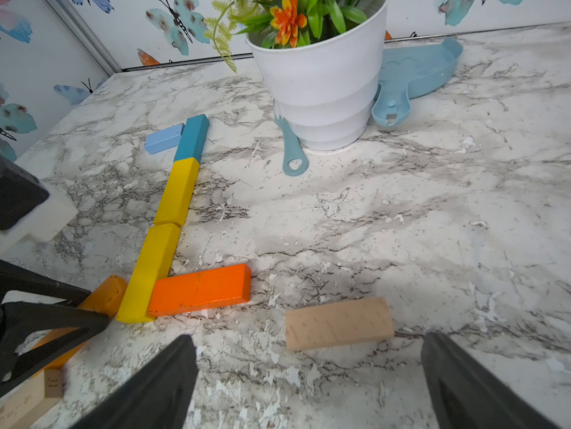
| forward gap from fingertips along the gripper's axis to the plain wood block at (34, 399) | 5 cm. |
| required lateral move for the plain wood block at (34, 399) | Left. |
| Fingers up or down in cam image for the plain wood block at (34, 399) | Down. |
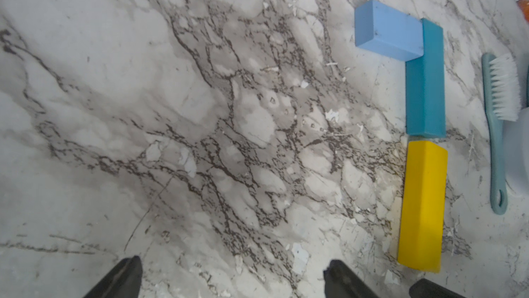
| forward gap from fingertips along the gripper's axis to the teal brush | 17 cm. |
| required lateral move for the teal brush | Right. |
